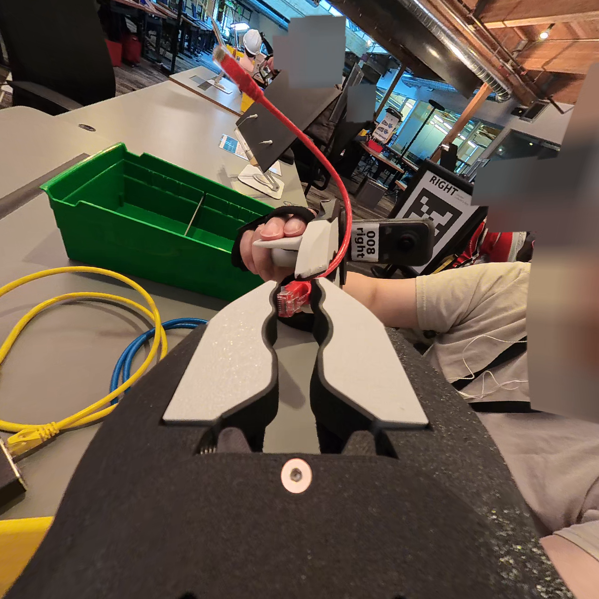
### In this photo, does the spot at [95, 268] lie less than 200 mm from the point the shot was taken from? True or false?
False.

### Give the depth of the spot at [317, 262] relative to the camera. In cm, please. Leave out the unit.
14.9

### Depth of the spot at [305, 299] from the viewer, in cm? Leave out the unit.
13.5

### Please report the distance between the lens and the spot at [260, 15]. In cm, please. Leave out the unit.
479.0

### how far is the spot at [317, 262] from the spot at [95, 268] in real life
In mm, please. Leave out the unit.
281

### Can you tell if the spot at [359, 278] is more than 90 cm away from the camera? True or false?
False.

